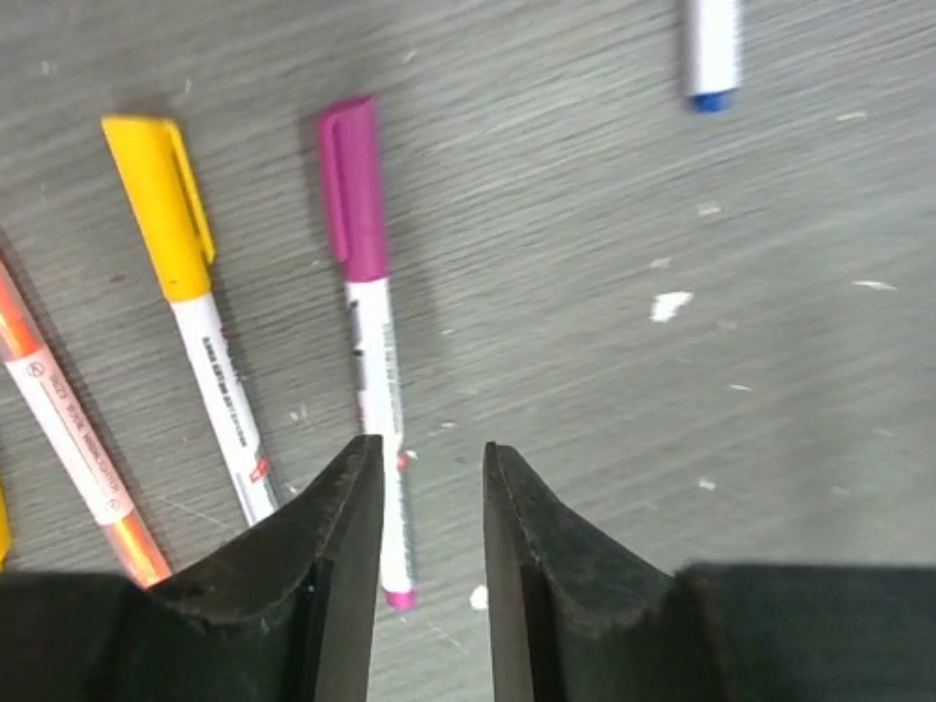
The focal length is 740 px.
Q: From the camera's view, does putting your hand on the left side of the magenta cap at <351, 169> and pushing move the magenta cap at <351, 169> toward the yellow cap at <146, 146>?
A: no
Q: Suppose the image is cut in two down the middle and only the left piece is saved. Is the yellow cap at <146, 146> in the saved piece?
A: yes
